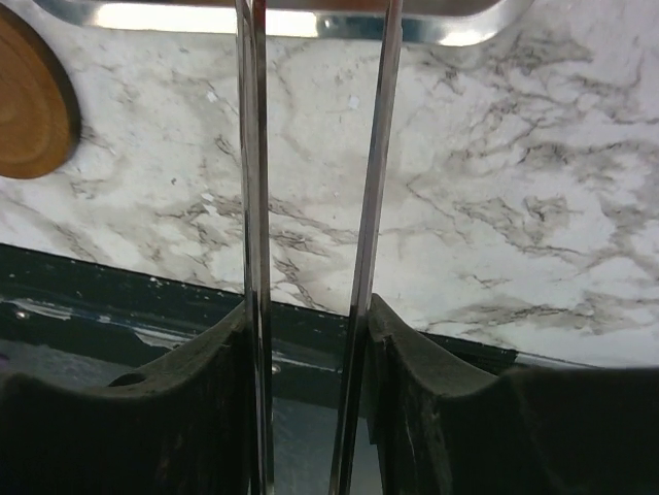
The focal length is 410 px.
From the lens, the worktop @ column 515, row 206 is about 247 millimeters away.
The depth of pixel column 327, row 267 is 295 millimeters.
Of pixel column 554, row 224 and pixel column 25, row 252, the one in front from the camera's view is pixel column 554, row 224.
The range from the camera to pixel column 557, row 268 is 269 millimeters.
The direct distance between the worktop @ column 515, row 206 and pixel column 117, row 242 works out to 284 millimeters.
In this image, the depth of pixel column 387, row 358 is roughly 87 millimeters.
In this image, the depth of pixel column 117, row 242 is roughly 309 millimeters.
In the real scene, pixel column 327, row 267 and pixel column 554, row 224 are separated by 151 millimeters, point to point.
